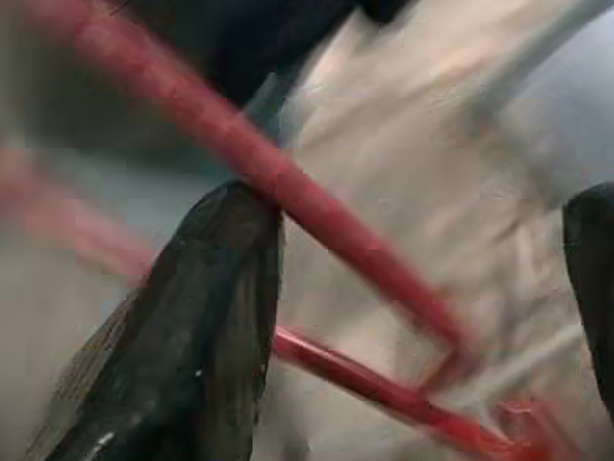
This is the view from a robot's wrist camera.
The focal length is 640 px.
* **pixel x=149, y=354/pixel x=5, y=291 farther from lens:** pixel x=5, y=291
* **pixel x=8, y=291 depth value:** 900 millimetres
* **measured depth of pixel x=160, y=284:** 69 millimetres
* **more distant: pixel x=589, y=65 or pixel x=600, y=373:** pixel x=589, y=65
* **pixel x=8, y=291 to pixel x=149, y=354 straight line:** 920 millimetres
* **pixel x=600, y=373 distance from pixel x=5, y=291:** 923 millimetres
* **camera range to pixel x=278, y=228:** 90 millimetres
* **spatial distance pixel x=278, y=228 to pixel x=160, y=284:** 24 millimetres
